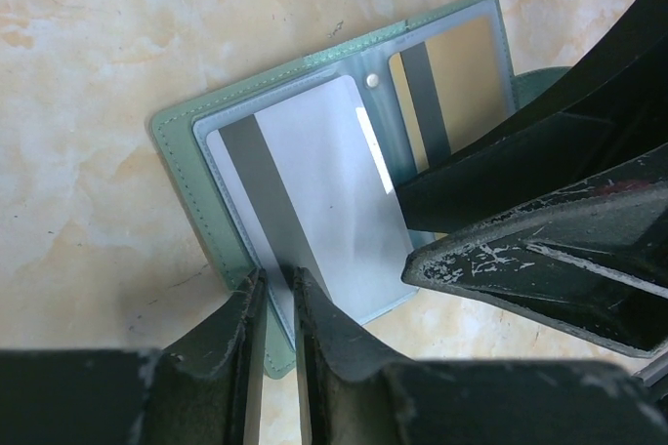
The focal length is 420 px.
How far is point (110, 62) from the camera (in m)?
0.128
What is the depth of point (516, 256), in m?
0.123
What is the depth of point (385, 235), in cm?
16.3
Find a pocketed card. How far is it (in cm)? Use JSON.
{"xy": [296, 154], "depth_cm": 14.8}
